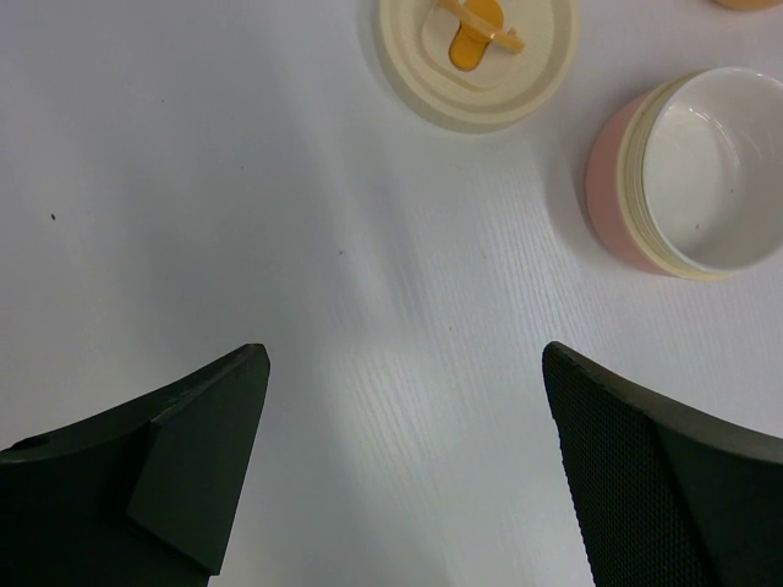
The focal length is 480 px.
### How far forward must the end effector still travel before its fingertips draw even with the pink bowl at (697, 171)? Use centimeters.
About 16.6 centimeters.

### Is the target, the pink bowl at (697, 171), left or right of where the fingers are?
It's right for the pink bowl at (697, 171).

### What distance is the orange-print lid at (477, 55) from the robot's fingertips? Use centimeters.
Distance is 19.0 centimeters.

